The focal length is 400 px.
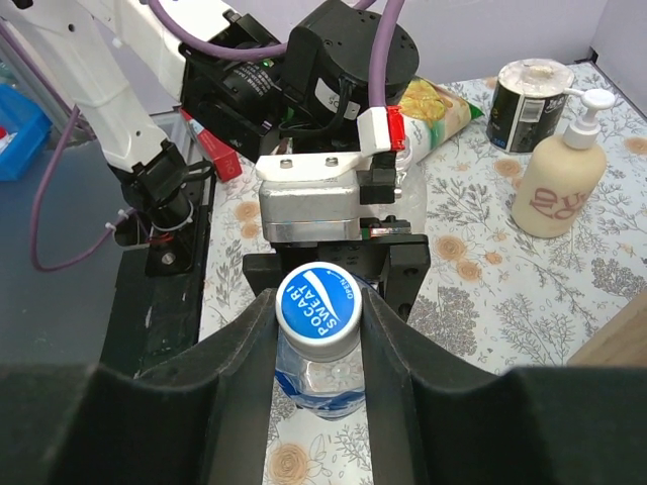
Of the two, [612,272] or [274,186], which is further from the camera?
[612,272]

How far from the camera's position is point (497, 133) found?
615mm

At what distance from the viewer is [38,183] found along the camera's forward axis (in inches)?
28.09

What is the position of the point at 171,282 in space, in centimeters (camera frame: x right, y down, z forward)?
(-21.2, 4.9, 55.0)

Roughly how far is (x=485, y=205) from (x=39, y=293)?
652 mm

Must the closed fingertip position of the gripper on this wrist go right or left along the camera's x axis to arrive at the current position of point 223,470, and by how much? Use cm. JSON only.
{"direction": "left", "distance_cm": 1.7}

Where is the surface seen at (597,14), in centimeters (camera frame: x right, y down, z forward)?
(51.0, -43.2, 73.1)

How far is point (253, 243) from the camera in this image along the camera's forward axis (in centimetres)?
57.3

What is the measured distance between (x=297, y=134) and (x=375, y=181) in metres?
0.106

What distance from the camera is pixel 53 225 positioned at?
2.111ft

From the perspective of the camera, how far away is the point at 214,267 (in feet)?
1.820

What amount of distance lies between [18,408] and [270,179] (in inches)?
5.58

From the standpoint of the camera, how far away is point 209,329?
19.53 inches

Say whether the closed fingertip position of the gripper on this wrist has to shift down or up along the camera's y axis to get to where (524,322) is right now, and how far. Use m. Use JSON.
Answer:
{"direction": "down", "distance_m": 0.069}

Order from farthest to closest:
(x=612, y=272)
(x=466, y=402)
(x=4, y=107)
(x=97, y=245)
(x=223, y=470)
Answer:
(x=4, y=107), (x=97, y=245), (x=612, y=272), (x=223, y=470), (x=466, y=402)

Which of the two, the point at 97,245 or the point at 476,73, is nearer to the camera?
the point at 97,245

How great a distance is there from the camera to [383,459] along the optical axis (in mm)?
89

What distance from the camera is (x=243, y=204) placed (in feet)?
2.039

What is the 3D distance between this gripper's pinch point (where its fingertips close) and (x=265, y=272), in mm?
72

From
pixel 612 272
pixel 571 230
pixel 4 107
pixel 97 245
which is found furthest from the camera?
pixel 4 107

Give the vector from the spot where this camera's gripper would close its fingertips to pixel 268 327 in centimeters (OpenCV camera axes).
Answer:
(-1.4, 0.4, -3.7)

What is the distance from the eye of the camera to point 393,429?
0.076 meters

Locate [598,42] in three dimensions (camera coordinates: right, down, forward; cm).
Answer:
(52.6, -39.0, 75.0)

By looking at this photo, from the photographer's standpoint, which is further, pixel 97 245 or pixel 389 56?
pixel 97 245

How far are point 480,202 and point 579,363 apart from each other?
0.827 feet

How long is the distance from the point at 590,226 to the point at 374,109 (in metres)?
0.493

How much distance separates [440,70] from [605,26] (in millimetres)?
301
